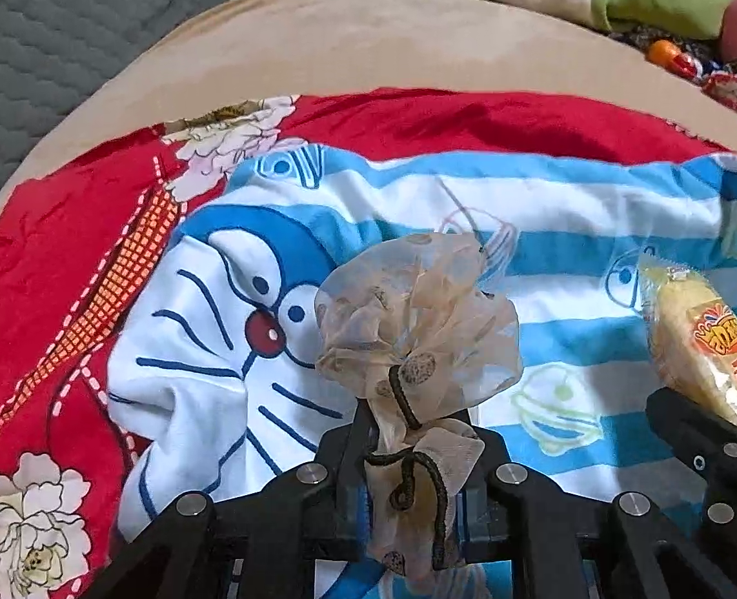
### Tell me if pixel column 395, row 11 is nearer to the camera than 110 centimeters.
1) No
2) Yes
2

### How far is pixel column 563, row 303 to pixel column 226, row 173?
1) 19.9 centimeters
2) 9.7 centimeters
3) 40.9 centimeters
1

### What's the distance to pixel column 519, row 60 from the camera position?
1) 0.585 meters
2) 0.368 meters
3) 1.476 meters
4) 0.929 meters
2

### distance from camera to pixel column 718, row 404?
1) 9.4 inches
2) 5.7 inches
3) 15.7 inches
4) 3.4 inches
4

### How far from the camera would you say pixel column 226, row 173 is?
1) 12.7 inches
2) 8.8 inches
2

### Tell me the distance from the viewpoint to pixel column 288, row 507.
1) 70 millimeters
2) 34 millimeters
1

